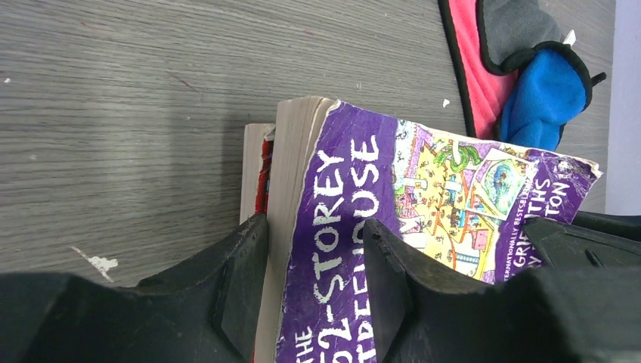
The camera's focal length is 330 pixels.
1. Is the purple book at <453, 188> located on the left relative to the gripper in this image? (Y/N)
N
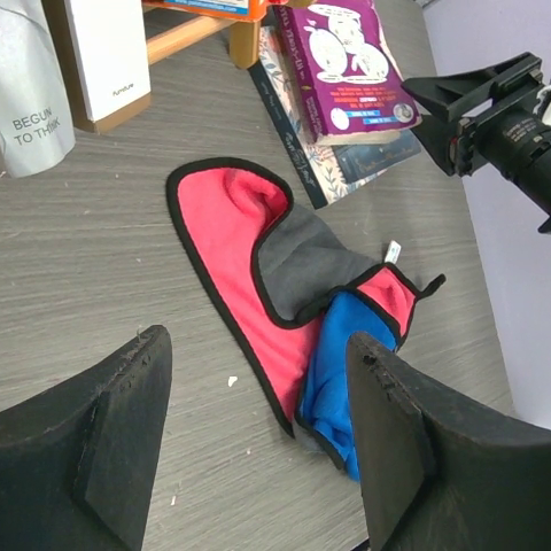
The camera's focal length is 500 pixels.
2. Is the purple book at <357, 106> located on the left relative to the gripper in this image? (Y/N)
N
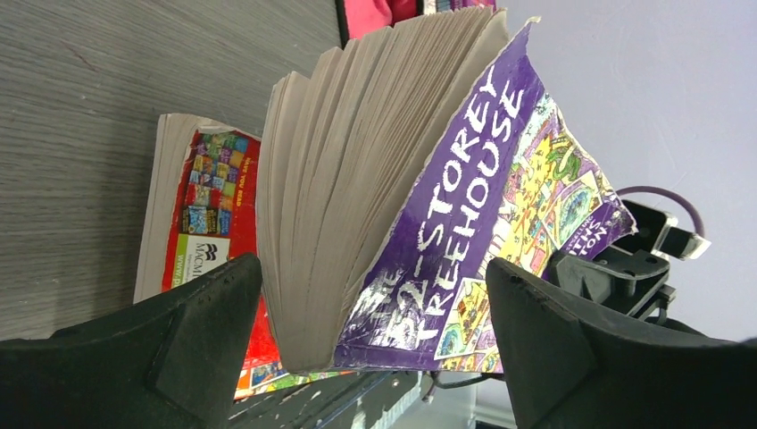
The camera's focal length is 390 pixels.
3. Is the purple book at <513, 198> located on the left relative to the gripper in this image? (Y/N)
N
